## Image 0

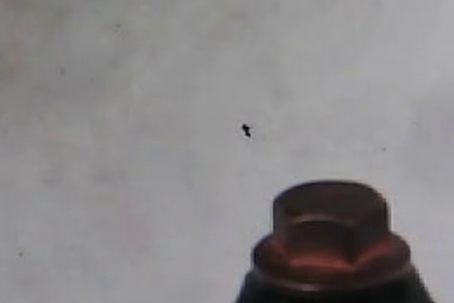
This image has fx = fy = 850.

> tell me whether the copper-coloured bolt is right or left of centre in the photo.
right
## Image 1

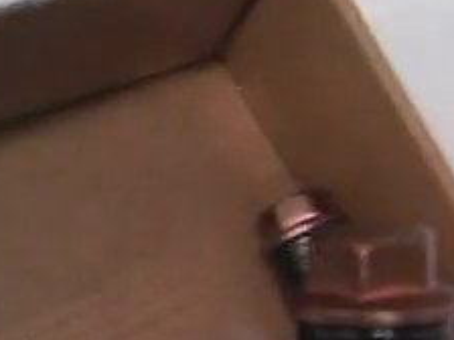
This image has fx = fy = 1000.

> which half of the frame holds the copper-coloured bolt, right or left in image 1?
right
